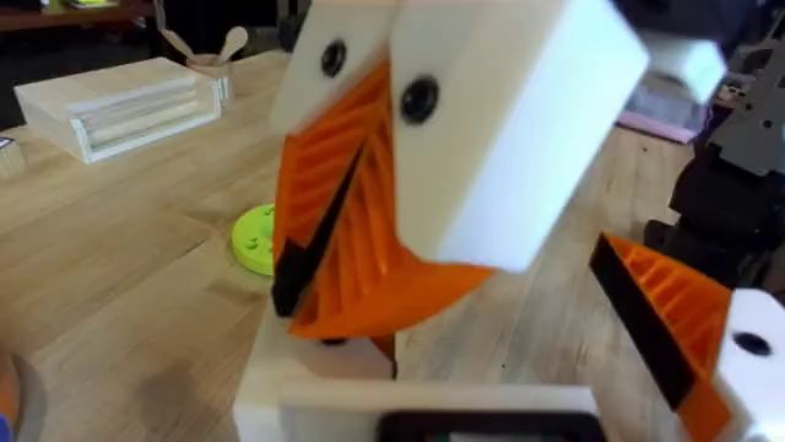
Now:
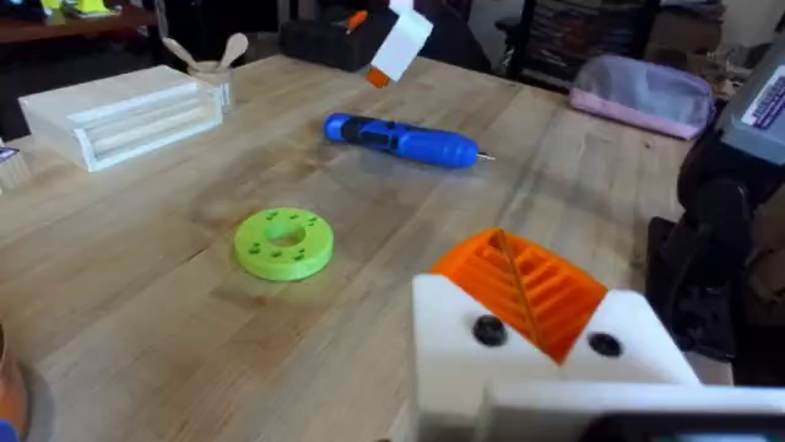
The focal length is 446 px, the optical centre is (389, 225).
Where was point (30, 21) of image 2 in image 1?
[26, 10]
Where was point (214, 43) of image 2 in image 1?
[212, 36]
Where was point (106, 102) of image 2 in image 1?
[103, 93]
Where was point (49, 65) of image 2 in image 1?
[45, 55]
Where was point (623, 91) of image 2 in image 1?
hidden
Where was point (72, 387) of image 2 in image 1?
[66, 379]
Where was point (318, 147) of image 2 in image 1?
hidden
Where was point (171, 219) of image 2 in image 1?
[167, 212]
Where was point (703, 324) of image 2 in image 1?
hidden
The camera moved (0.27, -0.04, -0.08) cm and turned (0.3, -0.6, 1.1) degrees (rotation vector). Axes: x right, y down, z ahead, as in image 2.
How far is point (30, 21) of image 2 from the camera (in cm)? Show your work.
Same point in image 1: (26, 10)
Lens distortion: small
Without the rotation = (26, 10) rotated by (-0.3, 0.6, -1.1) degrees = (31, 22)
Disparity in x = 31 - 30 = 1 px, too small to triangulate
Depth ≈ 120.5 cm
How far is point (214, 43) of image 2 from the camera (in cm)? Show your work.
Same point in image 1: (212, 36)
Lens distortion: small
Without the rotation = (212, 36) rotated by (-0.3, 0.6, -1.1) degrees = (214, 43)
Disparity in x = 214 - 214 = 0 px, too small to triangulate
Depth ≈ 200.1 cm
